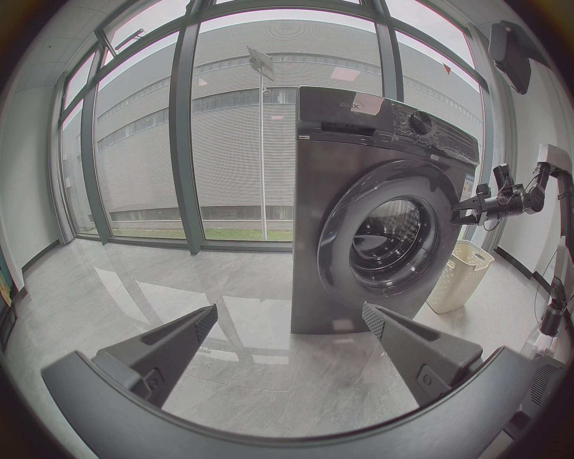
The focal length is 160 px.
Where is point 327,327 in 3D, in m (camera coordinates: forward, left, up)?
(0.552, -0.169, -0.399)

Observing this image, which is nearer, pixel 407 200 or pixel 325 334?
pixel 407 200

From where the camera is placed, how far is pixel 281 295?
807 millimetres

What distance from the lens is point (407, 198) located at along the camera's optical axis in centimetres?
33.7

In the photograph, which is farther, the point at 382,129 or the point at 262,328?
the point at 262,328

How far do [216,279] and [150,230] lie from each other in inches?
40.40

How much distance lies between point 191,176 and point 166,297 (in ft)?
2.783

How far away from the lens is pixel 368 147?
0.945 ft

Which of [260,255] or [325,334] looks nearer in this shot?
[325,334]

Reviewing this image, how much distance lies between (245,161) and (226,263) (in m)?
0.732

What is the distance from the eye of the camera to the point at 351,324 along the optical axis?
21.38 inches

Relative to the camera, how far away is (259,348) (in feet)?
1.735

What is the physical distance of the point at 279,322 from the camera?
0.649 metres

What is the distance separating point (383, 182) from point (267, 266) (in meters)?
0.889

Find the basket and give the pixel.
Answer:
[458,278]

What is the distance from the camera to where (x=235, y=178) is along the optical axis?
41.56 inches

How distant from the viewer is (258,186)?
1.077m

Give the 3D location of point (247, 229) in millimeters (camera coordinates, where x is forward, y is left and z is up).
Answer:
(1214, 304, -4)
